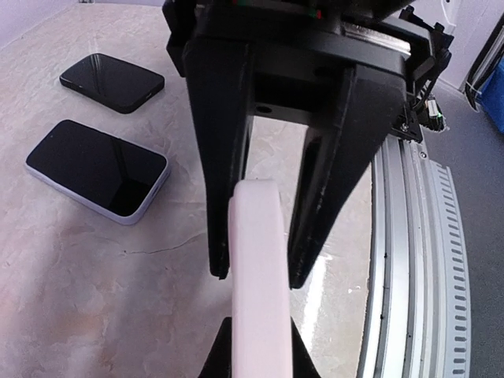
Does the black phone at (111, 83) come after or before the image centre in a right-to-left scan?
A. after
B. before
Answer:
A
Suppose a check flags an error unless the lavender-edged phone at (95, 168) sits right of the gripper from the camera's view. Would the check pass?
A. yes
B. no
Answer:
B
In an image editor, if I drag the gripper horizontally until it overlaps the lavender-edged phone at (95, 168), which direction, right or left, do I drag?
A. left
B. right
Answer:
A
